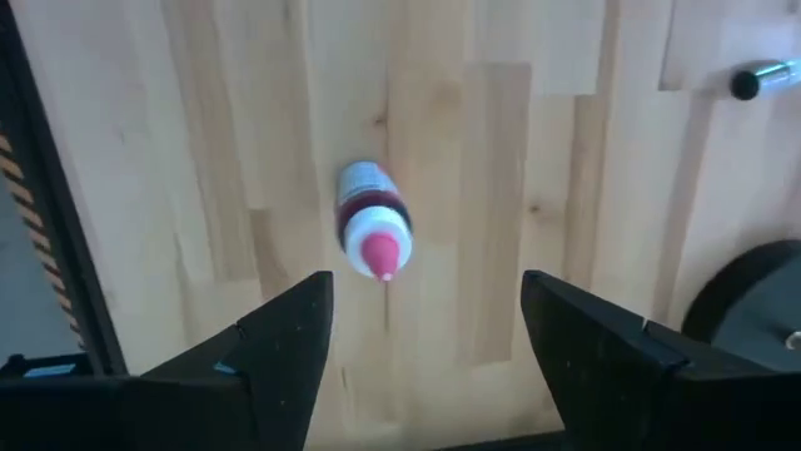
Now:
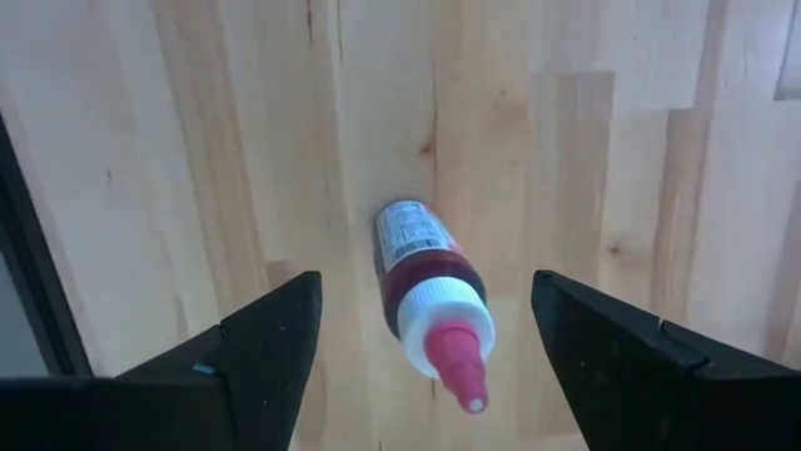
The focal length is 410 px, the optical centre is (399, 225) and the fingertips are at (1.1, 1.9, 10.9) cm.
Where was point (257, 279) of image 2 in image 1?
[241, 223]
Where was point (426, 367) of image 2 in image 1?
[363, 267]
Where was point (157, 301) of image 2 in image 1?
[159, 240]
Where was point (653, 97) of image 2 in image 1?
[563, 84]
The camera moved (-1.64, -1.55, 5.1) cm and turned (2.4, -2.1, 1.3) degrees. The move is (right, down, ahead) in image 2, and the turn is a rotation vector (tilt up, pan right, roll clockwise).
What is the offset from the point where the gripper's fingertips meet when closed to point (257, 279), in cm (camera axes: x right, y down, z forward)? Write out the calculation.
In image 1: (241, 223)
Lens distortion: small
With the camera's turn undone = (241, 223) rotated by (-2.4, 2.1, -1.3) degrees = (258, 243)
Parallax in y = 243 - 279 = -36 px
Pixels from centre = 243 - 225 = 18 px
Depth = (focal length * move down - pixels from centre * move ahead) / parallax = (410 * (-1.55) - 18 * 5.1) / (-36) = (-635.5 - 91.8) / (-36) = -727.3 / (-36) = 20.2 cm
Right of the camera = (x - centre x) * depth / focal length = (257 - 399) * 20.2 / 410 = -7.0 cm
Down from the camera = (y - centre y) * depth / focal length = (279 - 225) * 20.2 / 410 = 2.7 cm
Offset = (right, down, depth) - fingertips = (-7.0, 2.7, 20.2) - (1.1, 1.9, 10.9) = (-8.1, 0.8, 9.3) cm
If I closed now, would that point be between the fingertips? no
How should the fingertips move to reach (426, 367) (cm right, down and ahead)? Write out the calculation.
In image 1: (363, 267)
Lens distortion: small
With the camera's turn undone = (363, 267) rotated by (-2.4, 2.1, -1.3) degrees = (379, 285)
Parallax in y = 285 - 367 = -82 px
Pixels from centre = 285 - 225 = 60 px
Depth = (focal length * move down - pixels from centre * move ahead) / parallax = (410 * (-1.55) - 60 * 5.1) / (-82) = (-635.5 - 306) / (-82) = -941.5 / (-82) = 11.5 cm
Right of the camera = (x - centre x) * depth / focal length = (426 - 399) * 11.5 / 410 = 0.8 cm
Down from the camera = (y - centre y) * depth / focal length = (367 - 225) * 11.5 / 410 = 4.0 cm
Offset = (right, down, depth) - fingertips = (0.8, 4.0, 11.5) - (1.1, 1.9, 10.9) = (-0.3, 2.1, 0.6) cm
If I closed now, would that point be between the fingertips? no
